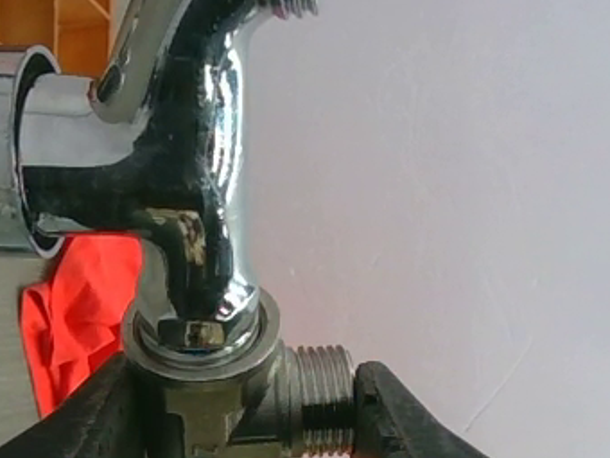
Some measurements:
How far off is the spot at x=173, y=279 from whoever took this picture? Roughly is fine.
0.11m
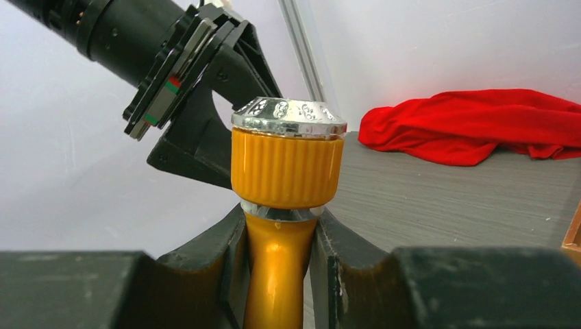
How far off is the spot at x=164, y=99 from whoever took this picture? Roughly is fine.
0.15m
